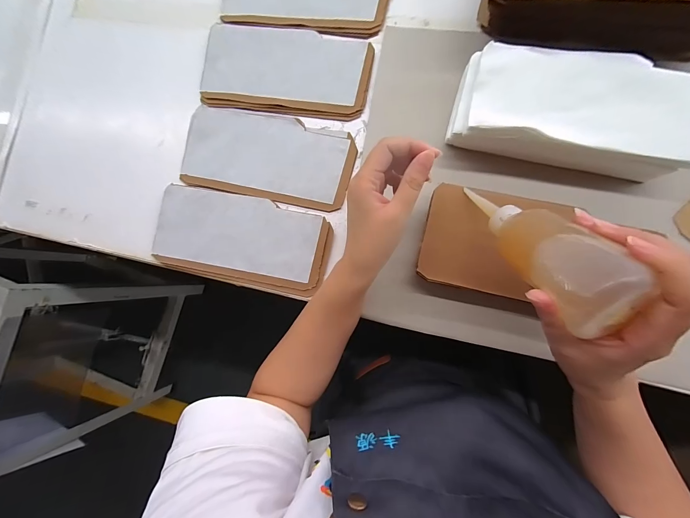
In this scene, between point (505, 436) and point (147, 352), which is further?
point (147, 352)

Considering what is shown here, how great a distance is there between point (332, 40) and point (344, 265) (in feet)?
0.98

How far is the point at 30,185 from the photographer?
1.451 ft

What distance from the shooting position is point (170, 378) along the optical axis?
1.08m

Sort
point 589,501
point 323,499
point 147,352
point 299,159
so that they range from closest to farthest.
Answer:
1. point 323,499
2. point 589,501
3. point 299,159
4. point 147,352

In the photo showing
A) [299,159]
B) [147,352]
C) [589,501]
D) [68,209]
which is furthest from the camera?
[147,352]

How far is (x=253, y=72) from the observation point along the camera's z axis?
0.40m

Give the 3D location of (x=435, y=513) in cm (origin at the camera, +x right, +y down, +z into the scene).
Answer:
(6.8, 19.2, 22.7)

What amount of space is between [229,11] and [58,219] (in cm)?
37.4

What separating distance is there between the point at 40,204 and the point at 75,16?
0.951ft

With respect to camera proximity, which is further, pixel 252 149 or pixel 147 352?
pixel 147 352

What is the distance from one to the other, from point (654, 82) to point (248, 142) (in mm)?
432

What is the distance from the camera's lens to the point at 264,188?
38.8cm

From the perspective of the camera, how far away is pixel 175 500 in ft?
0.74

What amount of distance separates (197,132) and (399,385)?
44.0cm

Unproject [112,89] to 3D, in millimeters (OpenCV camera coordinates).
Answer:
(-340, -248, 442)

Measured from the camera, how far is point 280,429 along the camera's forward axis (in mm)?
301

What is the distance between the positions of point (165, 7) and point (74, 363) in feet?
3.76

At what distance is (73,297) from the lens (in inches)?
27.13

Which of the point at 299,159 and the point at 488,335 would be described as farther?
the point at 299,159

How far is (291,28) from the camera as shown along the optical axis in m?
0.40

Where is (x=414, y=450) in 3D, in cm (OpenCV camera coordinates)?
(6.1, 16.8, 26.4)

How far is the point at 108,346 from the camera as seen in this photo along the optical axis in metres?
1.15
